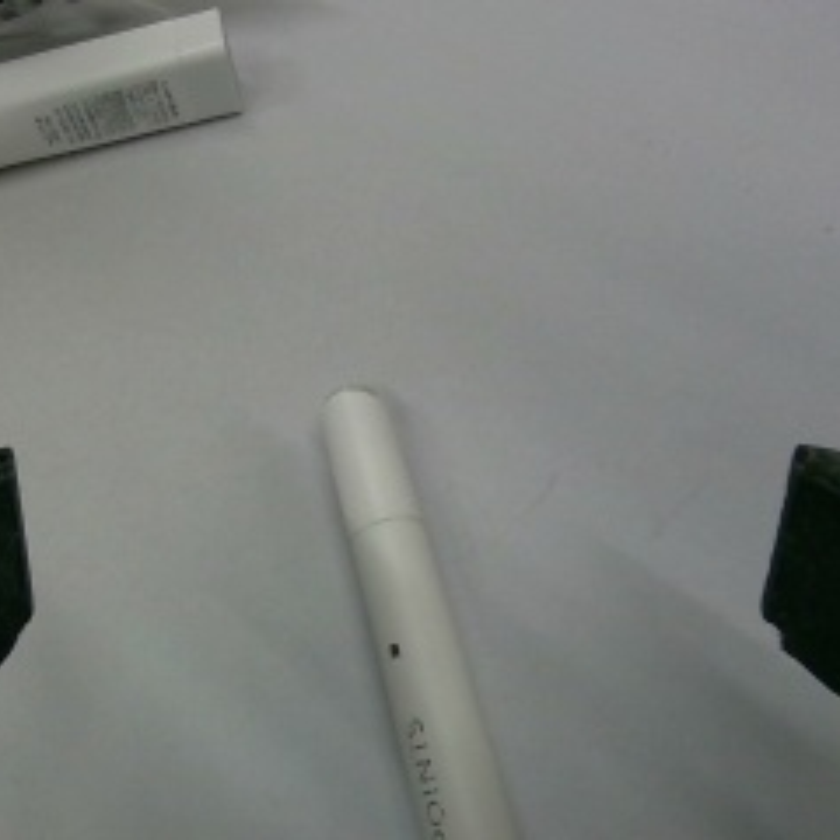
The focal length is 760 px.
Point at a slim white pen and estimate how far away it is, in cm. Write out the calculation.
Location: (407, 614)
Endpoints: (368, 633), (448, 609)
Size in the image = √((448 - 368)² + (633 - 609)²) = 84 px
Real size ≈ 1.3 cm
Distance from the camera = focal length × real size / size in the image = 760 × 1.3 / 84 = 11.8 cm
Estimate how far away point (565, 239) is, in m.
0.159
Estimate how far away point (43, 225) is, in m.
0.189
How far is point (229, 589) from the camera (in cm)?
13.2
